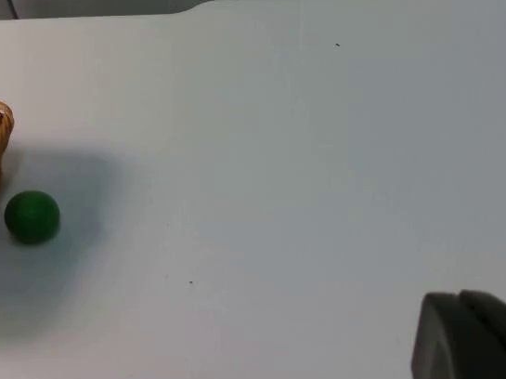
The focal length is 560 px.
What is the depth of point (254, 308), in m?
0.44
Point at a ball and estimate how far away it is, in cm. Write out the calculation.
Position in the image: (32, 216)
Edges: (32, 190), (32, 245)
Span in the image = 245 − 190 = 55 px
Actual span ≈ 4.7 cm
Distance = focal length × actual span / span in the image = 560 × 4.7 / 55 = 47.9 cm
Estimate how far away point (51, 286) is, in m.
0.46
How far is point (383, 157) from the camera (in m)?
0.55
